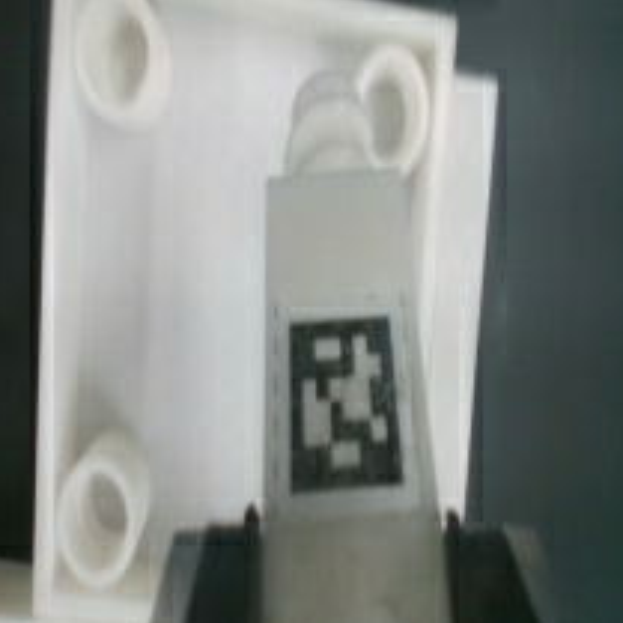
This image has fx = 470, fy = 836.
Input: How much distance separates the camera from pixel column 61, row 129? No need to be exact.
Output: approx. 195 mm
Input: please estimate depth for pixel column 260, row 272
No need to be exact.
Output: approx. 227 mm
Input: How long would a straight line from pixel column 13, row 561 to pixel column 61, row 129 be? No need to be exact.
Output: approx. 118 mm
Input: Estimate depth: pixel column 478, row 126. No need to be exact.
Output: approx. 231 mm
